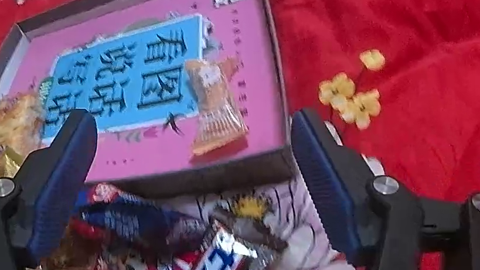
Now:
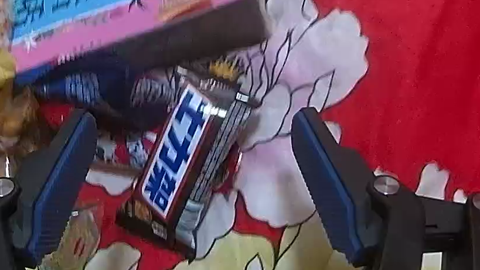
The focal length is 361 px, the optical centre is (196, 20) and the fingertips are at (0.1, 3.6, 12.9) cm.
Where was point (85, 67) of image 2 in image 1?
[125, 208]
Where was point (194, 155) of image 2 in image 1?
out of view
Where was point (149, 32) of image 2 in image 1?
[185, 168]
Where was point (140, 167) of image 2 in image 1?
out of view
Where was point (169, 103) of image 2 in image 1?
[202, 241]
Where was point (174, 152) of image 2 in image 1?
out of view
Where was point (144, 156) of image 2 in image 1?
out of view
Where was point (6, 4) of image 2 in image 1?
[38, 101]
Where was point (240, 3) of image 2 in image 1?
[275, 151]
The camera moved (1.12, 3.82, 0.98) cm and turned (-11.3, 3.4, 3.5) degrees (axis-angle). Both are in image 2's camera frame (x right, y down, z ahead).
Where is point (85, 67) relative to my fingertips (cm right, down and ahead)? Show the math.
In image 1: (125, 208)
Lens distortion: too large to triangulate
Depth ≈ 14.8 cm
Right of the camera ≈ -4.8 cm
Down from the camera ≈ 2.0 cm
Offset = (right, down, depth) − fingertips = (-4.8, 2.0, 14.8) − (0.1, 3.6, 12.9) = (-4.9, -1.6, 1.9) cm
Between the fingers? no
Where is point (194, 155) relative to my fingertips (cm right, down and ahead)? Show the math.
In image 1: out of view, so can't triangulate
Depth ≈ 14.1 cm
Right of the camera ≈ -0.1 cm
Down from the camera ≈ 5.6 cm
Offset = (right, down, depth) − fingertips = (-0.1, 5.6, 14.1) − (0.1, 3.6, 12.9) = (-0.2, 2.0, 1.2) cm
Between the fingers? no
